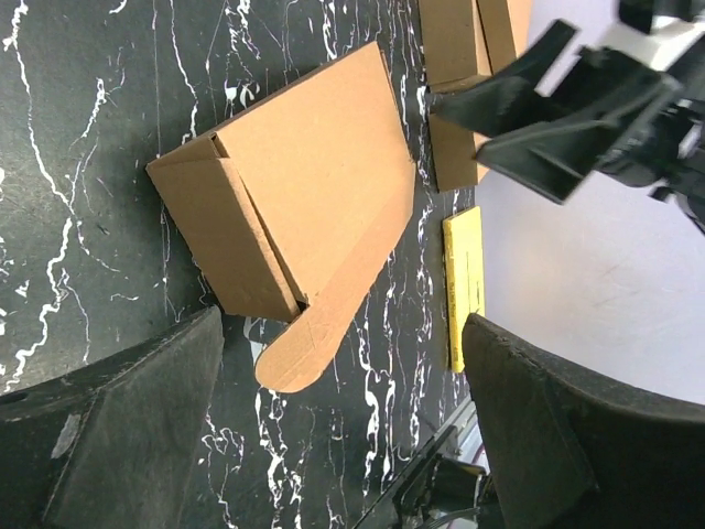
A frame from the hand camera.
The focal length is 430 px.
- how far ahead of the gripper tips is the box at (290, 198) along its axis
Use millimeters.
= 78
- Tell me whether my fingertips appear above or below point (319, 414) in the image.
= above
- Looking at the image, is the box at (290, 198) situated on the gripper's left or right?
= left
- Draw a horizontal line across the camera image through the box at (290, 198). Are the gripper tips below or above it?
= below
